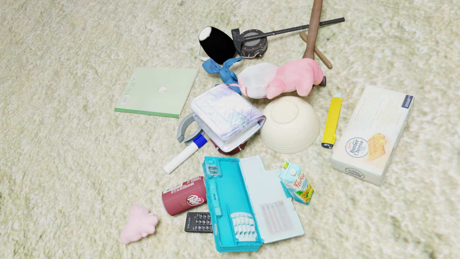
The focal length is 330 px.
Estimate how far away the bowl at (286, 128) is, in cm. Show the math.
Edges: (260, 129), (320, 129)
Physical size parallel to the image plane ≈ 14.5 cm
Size in the image = 320 − 260 = 60 px
Distance from the camera = focal length × physical size / size in the image = 330 × 14.5 / 60 = 79.8 cm
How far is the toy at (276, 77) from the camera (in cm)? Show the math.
Edges: (230, 84), (323, 77)
Physical size parallel to the image plane ≈ 22.9 cm
Size in the image = √((323 − 230)² + (84 − 77)²) = 93 px
Distance from the camera = focal length × physical size / size in the image = 330 × 22.9 / 93 = 81.3 cm
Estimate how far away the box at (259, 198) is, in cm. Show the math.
Edges: (207, 203), (293, 204)
Physical size parallel to the image plane ≈ 19.0 cm
Size in the image = √((293 − 207)² + (204 − 203)²) = 86 px
Distance from the camera = focal length × physical size / size in the image = 330 × 19.0 / 86 = 72.9 cm
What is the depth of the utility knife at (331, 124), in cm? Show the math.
Edges: (338, 93), (327, 147)
Physical size parallel to the image plane ≈ 13.4 cm
Size in the image = √((338 − 327)² + (147 − 93)²) = 55 px
Distance from the camera = focal length × physical size / size in the image = 330 × 13.4 / 55 = 80.4 cm
